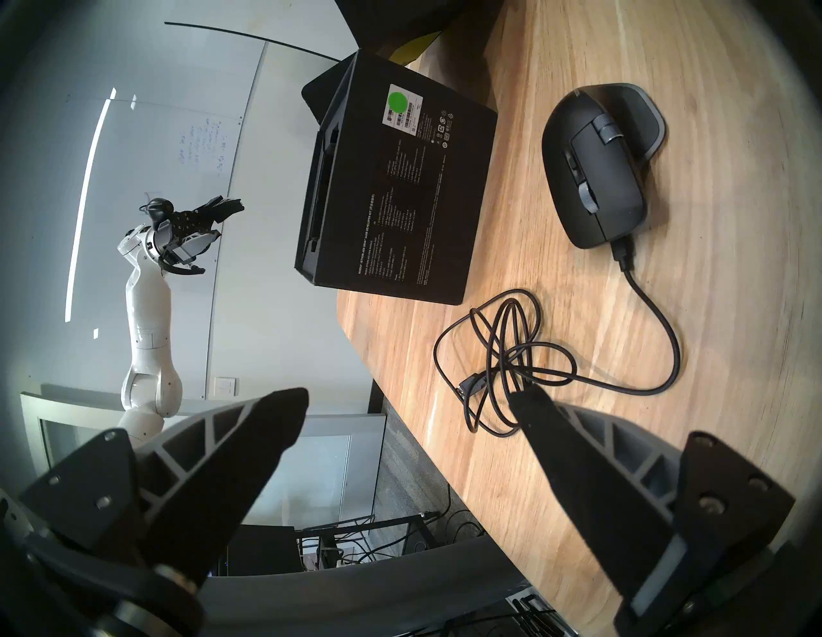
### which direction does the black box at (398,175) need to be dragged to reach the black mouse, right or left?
Right

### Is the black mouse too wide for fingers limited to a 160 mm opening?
No

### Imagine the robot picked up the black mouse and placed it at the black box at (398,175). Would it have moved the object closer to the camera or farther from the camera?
Farther

